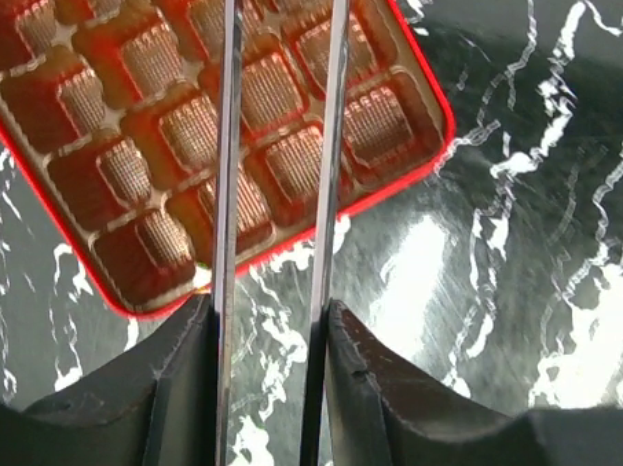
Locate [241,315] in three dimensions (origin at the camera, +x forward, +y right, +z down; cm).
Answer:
(31.5, -4.2, 4.9)

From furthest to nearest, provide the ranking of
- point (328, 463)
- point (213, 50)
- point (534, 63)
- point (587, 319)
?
point (328, 463)
point (587, 319)
point (534, 63)
point (213, 50)

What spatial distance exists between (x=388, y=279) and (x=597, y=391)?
0.453ft

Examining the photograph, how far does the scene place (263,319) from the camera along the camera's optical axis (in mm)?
315

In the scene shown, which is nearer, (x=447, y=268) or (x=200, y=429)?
(x=200, y=429)

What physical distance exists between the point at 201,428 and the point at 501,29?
0.812 ft

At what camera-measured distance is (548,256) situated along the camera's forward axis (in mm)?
302

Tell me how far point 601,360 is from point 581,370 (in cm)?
1.2

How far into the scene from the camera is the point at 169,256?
0.27 metres

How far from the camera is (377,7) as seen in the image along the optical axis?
0.755 ft

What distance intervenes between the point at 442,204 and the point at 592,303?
0.332 feet

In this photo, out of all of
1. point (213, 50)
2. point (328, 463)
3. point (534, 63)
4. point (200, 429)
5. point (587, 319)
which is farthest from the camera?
point (328, 463)

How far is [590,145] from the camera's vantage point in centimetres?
28.9

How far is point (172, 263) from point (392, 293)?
4.90 inches

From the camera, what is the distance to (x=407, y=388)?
0.08 metres

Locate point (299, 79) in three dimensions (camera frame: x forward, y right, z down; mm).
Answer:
(270, -7, -77)

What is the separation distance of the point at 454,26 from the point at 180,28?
0.14 m

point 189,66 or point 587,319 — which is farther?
point 587,319

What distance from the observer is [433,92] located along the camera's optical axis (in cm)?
22.8

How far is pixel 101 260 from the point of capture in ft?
0.83

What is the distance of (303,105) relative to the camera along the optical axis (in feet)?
0.89

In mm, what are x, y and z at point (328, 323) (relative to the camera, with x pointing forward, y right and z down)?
(128, 4, 22)
